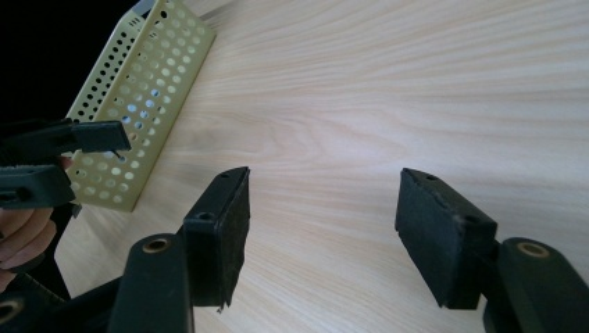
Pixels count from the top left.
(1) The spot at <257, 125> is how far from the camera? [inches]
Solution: Maybe 10.4 in.
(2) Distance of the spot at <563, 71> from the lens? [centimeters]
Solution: 12.7 cm from the camera.
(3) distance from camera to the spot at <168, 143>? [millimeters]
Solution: Looks like 380 mm.
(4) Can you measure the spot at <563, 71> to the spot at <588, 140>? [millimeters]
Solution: That's roughly 34 mm.
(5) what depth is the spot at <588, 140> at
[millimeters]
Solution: Looks like 113 mm.
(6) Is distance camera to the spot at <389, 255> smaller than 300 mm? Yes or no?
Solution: yes
